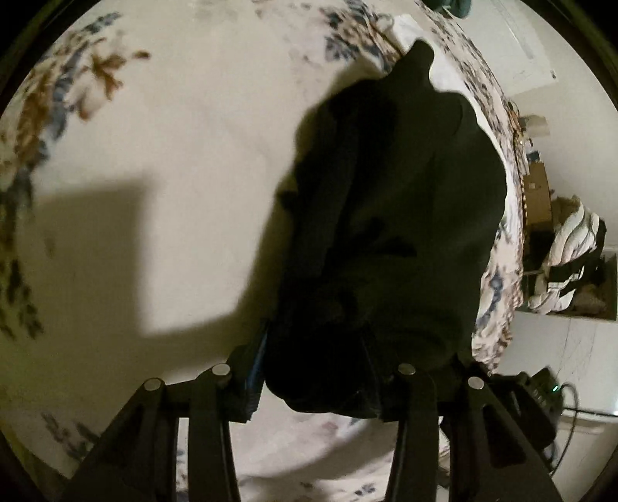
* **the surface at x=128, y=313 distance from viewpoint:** 9 centimetres
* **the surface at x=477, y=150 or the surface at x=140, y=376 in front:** the surface at x=140, y=376
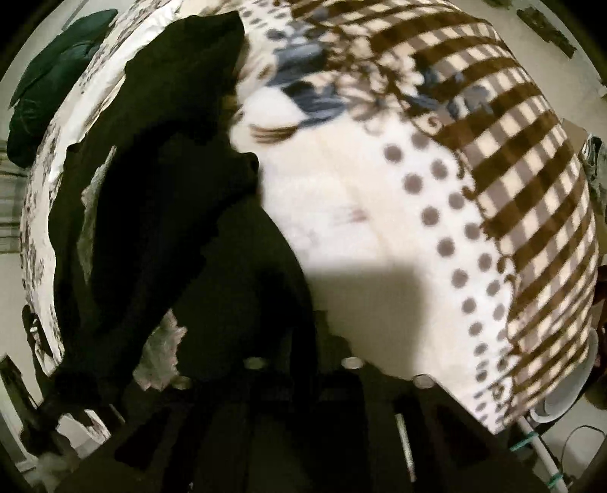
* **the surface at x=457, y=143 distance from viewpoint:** 10 centimetres
